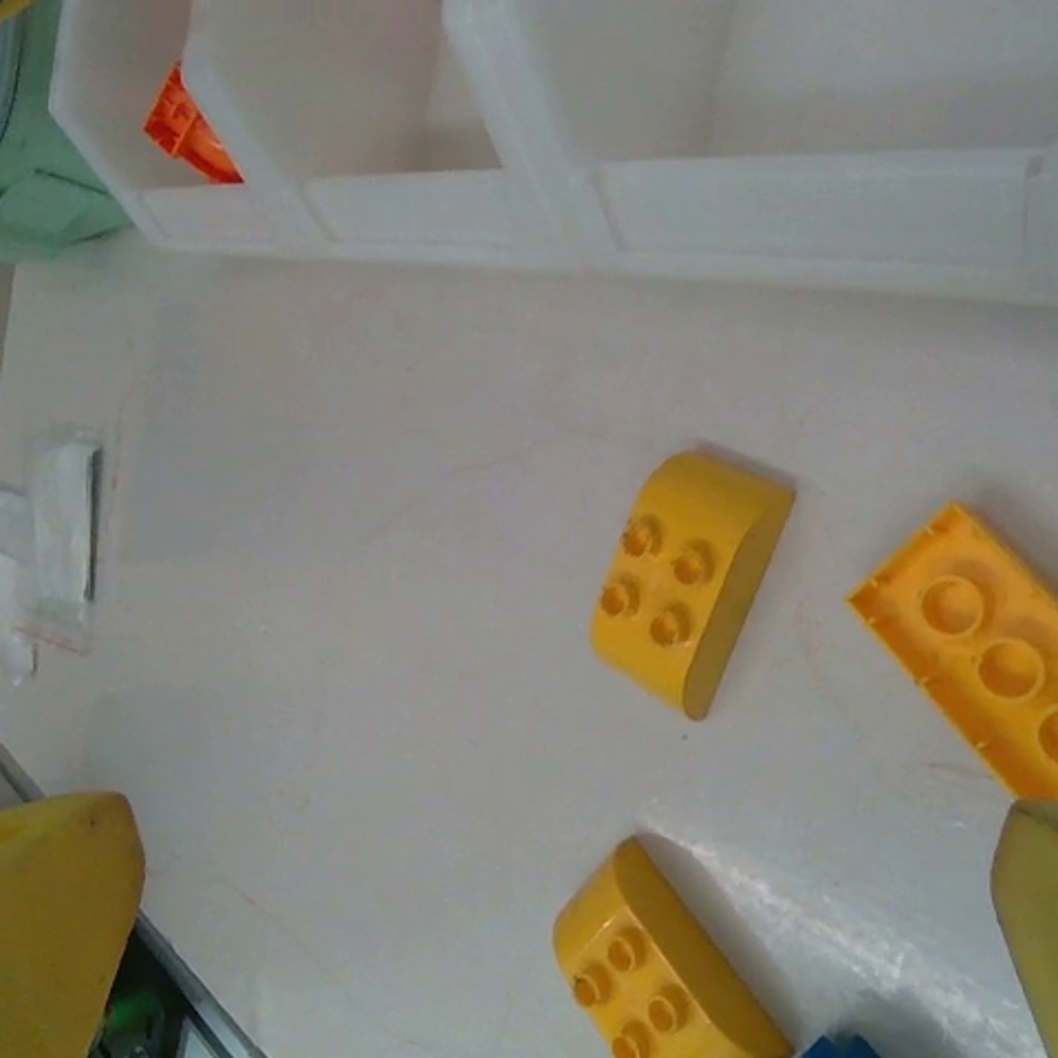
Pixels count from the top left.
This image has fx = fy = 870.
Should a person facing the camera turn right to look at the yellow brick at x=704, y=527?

no

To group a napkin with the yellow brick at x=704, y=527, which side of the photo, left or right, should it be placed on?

right

